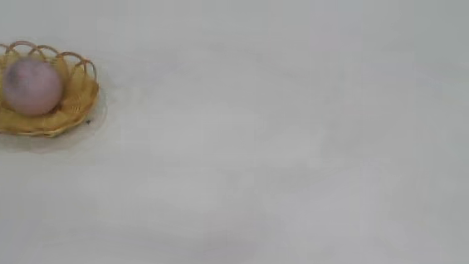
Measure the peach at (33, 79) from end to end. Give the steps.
Physical span ~ 6.5 cm
Edge pixels: (33, 56), (33, 115)
Span in the image = 115 - 56 = 59 px
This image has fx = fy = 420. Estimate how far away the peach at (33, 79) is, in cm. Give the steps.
Distance from the camera = focal length * physical span / span in the image = 420 * 6.5 / 59 = 46.3 cm
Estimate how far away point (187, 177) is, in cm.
44.6
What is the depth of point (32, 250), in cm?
40.7
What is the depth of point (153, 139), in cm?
47.3
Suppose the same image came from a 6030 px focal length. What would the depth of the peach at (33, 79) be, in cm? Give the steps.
Distance from the camera = focal length * physical span / span in the image = 6030 * 6.5 / 59 = 664.3 cm
